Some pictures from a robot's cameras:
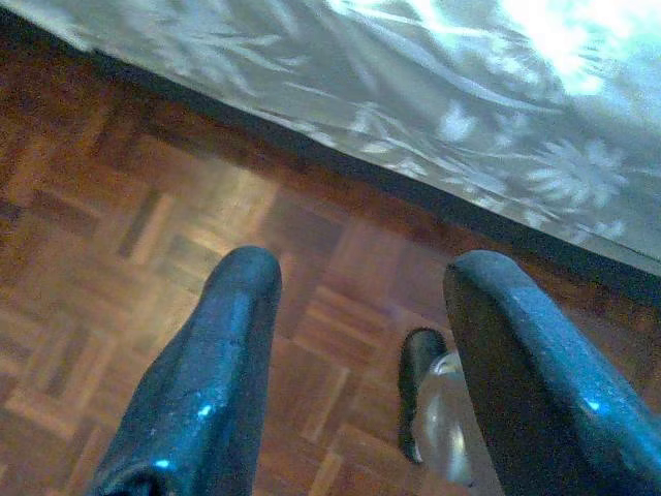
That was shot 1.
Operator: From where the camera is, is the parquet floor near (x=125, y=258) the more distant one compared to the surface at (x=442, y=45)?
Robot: Yes
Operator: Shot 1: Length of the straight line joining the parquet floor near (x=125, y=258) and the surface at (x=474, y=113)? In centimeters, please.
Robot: Approximately 59.6 cm
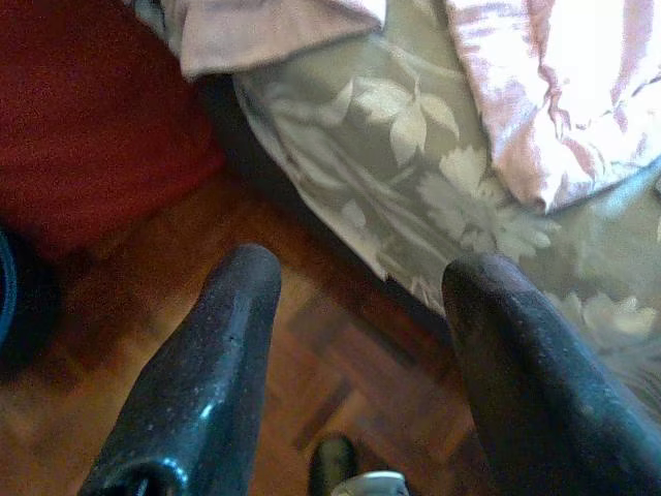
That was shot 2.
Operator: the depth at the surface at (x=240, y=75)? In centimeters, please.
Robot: Approximately 40.9 cm
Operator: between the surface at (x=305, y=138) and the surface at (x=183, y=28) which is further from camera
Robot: The surface at (x=305, y=138)
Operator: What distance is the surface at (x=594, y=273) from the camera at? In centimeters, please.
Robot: Approximately 29.9 cm
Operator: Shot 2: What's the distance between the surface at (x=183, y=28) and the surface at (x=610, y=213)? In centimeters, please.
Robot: Approximately 34.1 cm
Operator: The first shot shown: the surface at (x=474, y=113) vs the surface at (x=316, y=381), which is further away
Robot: The surface at (x=316, y=381)
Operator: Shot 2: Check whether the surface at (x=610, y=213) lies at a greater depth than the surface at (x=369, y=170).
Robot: No
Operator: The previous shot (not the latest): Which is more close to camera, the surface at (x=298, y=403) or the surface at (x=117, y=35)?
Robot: The surface at (x=117, y=35)
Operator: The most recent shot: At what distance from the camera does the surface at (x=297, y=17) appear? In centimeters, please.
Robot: Approximately 30.7 cm
